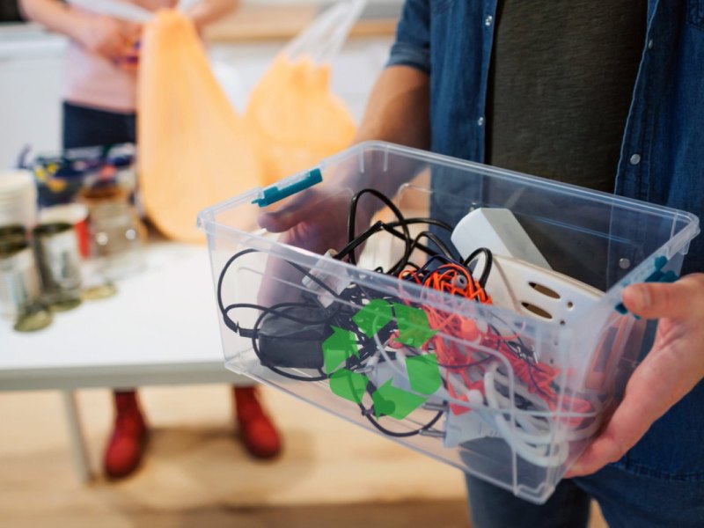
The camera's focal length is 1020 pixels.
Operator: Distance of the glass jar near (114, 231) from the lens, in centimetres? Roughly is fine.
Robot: 193
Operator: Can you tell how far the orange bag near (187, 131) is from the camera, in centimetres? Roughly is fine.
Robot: 192
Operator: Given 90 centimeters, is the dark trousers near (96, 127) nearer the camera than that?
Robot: no
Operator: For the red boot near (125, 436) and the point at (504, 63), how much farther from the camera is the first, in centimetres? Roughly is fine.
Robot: 92
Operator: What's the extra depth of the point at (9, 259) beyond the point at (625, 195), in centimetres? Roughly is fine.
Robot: 44
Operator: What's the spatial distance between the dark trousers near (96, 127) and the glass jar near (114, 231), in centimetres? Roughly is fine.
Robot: 45
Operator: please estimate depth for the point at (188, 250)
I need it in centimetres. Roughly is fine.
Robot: 201
